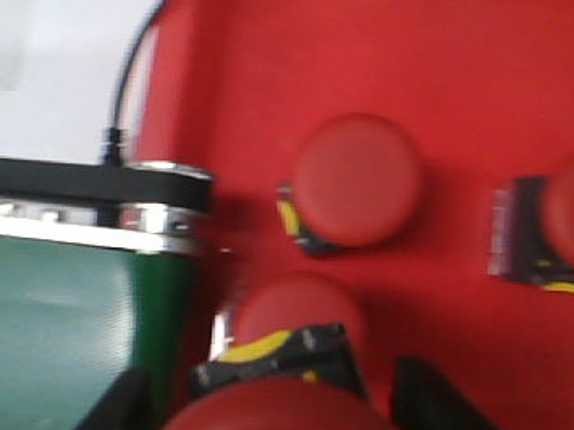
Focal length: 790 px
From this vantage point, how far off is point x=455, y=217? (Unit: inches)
roughly 11.8 in

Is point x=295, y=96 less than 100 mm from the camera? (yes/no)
no

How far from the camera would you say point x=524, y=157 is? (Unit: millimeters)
roughly 302 mm

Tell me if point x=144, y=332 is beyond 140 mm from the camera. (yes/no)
yes

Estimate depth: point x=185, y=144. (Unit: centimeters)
roughly 27.9 cm

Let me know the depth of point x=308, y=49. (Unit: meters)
roughly 0.307 m

